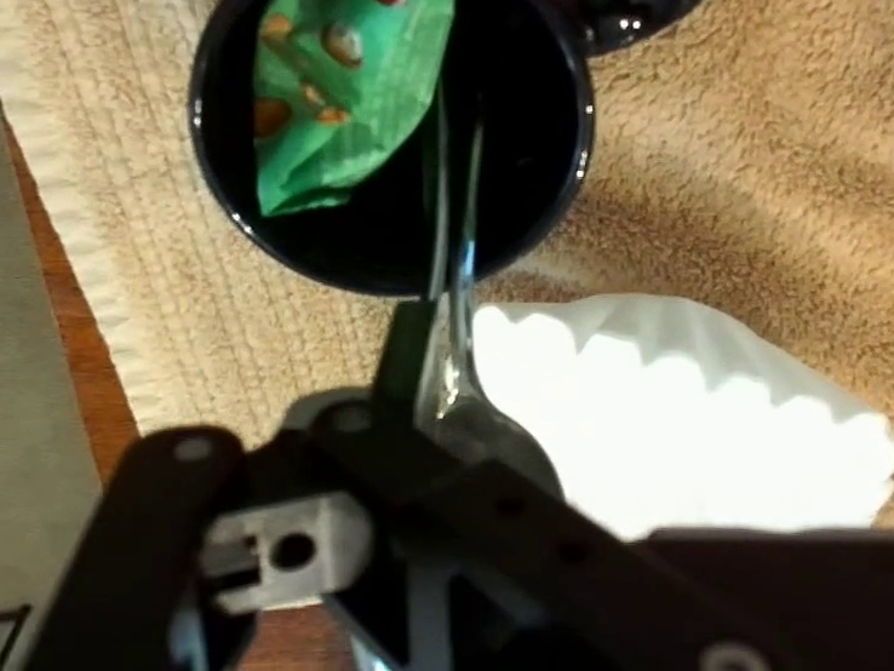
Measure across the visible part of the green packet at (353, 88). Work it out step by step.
Real size: about 3.8 cm
Edge pixels: (253, 79), (433, 96)
Apparent size = sqrt((433 - 253)^2 + (96 - 79)^2) = 181 px
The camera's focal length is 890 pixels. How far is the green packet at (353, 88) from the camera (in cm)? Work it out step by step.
Depth = focal length * real size / apparent size = 890 * 3.8 / 181 = 18.7 cm
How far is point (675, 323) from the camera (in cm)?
27.5
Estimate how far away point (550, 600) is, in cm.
7.8
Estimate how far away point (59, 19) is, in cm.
26.5
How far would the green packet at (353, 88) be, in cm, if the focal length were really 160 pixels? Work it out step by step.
Depth = focal length * real size / apparent size = 160 * 3.8 / 181 = 3.4 cm
